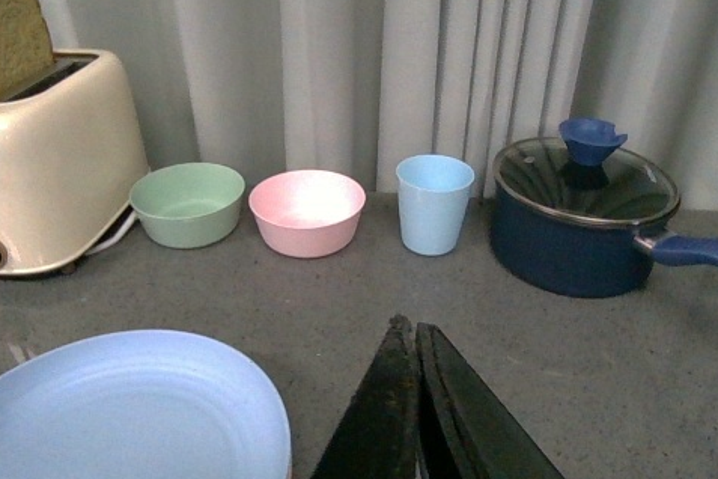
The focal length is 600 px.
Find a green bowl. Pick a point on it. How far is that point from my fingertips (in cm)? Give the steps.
Where the fingertips would meet: at (398, 342), depth ≈ 10.0 cm
Green bowl: at (185, 204), depth ≈ 66.2 cm
Ahead = object depth - fingertip depth = 66.2 - 10.0 = 56.2 cm
Right of the fingertips ≈ -19.0 cm
Down from the fingertips ≈ -2.6 cm
Distance = √(ahead² + right² + down²) = √(56.2² + (-19.0)² + (-2.6)²) = 59.4 cm
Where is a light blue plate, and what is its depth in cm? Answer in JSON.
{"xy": [134, 445], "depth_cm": 38.8}
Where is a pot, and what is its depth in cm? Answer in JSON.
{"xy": [583, 211], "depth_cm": 51.1}
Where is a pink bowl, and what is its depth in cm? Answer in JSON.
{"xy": [306, 211], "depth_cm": 64.9}
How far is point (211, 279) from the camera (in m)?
0.562
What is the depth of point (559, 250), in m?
0.528
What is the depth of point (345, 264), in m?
0.587
